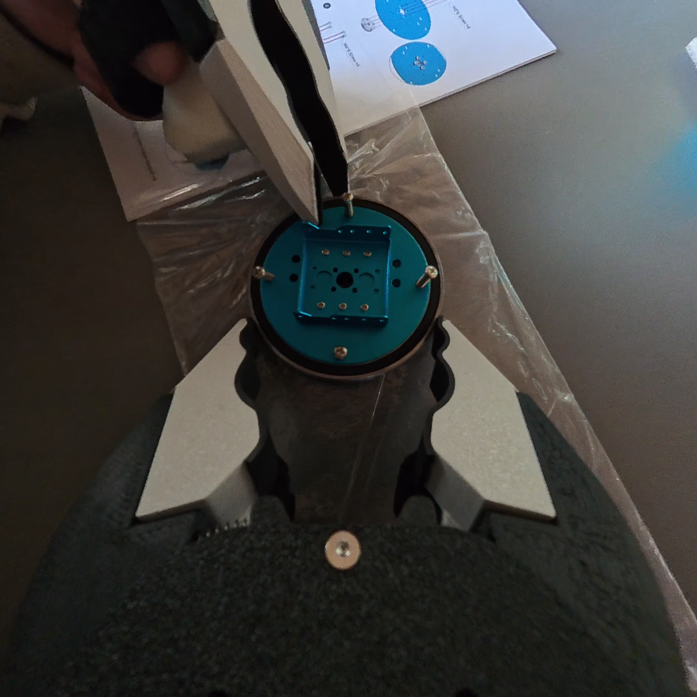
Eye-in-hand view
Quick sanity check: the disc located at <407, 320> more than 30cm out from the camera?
no
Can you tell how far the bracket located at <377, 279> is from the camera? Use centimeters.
about 13.9cm
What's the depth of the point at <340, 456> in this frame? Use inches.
about 5.5in
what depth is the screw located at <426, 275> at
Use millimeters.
about 134mm
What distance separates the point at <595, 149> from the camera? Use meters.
about 0.173m
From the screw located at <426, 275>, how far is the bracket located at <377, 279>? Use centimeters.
about 2.3cm
